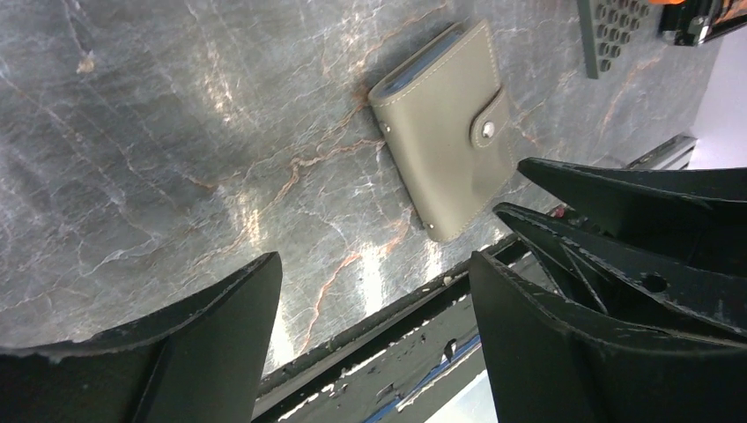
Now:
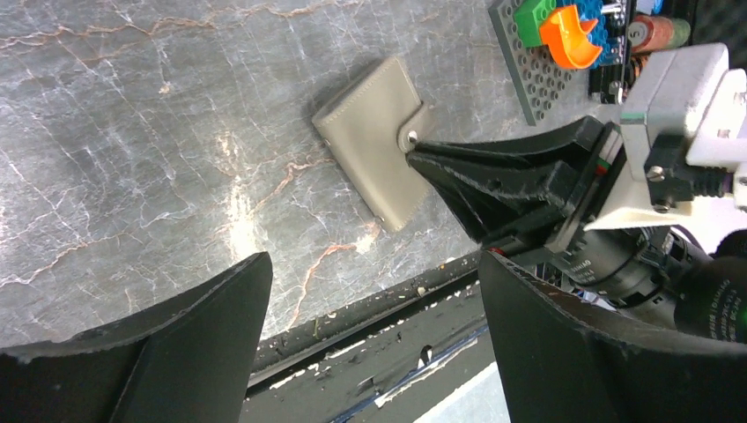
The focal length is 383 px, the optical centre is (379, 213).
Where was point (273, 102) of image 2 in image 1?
[267, 73]
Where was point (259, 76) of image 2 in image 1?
[243, 33]
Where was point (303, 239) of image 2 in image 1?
[314, 253]
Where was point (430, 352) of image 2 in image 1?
[454, 345]
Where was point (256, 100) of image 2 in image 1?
[241, 71]
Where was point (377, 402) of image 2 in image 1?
[397, 407]
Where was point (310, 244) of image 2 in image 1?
[323, 258]
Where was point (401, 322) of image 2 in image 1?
[426, 322]
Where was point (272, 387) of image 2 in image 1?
[281, 418]
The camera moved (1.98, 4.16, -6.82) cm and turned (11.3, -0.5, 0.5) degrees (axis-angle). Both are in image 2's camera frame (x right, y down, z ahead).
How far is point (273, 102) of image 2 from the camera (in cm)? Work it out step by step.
Match in image 1: (267, 73)
Lens distortion: small
With the camera's turn undone = (267, 73) rotated by (-11.3, 0.5, -0.5) degrees = (275, 155)
Shift in y = 155 − 102 = 53 px
Pixels from centre = 155 − 213 = -58 px
Depth = (focal length × move down − pixels from centre × move ahead) ÷ shift = (383 × 4.16 − (-58) × (-6.82)) ÷ 53 = (1593.28 − 395.56) ÷ 53 = 1197.72 ÷ 53 = 22.6 cm
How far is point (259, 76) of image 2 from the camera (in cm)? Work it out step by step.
Match in image 1: (243, 33)
Lens distortion: small
With the camera's turn undone = (243, 33) rotated by (-11.3, 0.5, -0.5) degrees = (255, 120)
Shift in y = 120 − 76 = 44 px
Pixels from centre = 120 − 213 = -93 px
Depth = (focal length × move down − pixels from centre × move ahead) ÷ shift = (383 × 4.16 − (-93) × (-6.82)) ÷ 44 = (1593.28 − 634.26) ÷ 44 = 959.02 ÷ 44 = 21.8 cm
